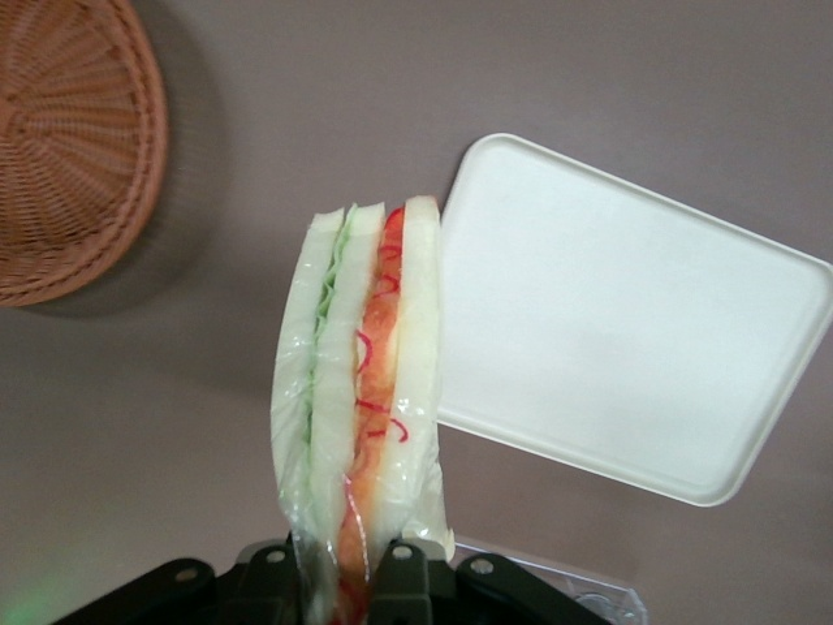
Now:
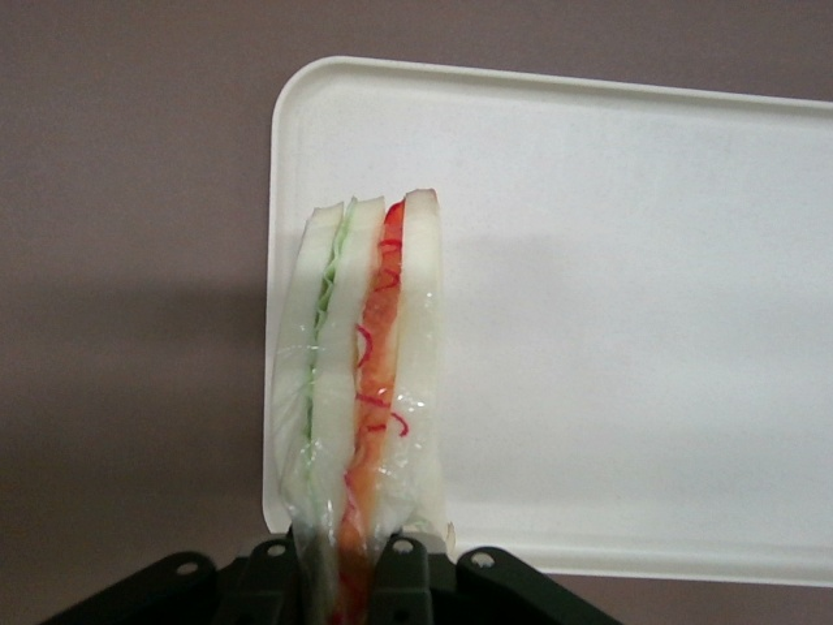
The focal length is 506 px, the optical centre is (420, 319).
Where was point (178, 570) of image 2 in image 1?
on the gripper
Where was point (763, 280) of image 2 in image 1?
[697, 319]
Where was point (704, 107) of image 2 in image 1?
[693, 216]
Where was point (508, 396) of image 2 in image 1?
[541, 346]
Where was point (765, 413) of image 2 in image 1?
[678, 394]
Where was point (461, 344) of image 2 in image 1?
[524, 310]
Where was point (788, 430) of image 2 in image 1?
[687, 407]
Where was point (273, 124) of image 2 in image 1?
[462, 160]
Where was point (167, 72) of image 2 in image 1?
[409, 112]
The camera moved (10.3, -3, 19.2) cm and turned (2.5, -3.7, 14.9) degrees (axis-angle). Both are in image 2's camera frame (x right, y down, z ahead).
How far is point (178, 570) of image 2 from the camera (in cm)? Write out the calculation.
Match in image 1: it moves with the camera, so can't triangulate
Depth by eye ≈ 10.5 cm
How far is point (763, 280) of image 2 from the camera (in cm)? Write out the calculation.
Match in image 1: (697, 319)
Lens distortion: small
Corrected for the turn = (697, 319) rotated by (-2.5, 3.7, -14.9) degrees = (733, 263)
Parallax in x = 733 - 763 = -30 px
Pixels from centre = 733 - 420 = 313 px
Depth = (focal length * move right - pixels from centre * move ahead) / parallax = (506 * 10.3 - 313 * 19.2) / (-30) = (5211.8 - 6009.6) / (-30) = -797.8 / (-30) = 26.6 cm
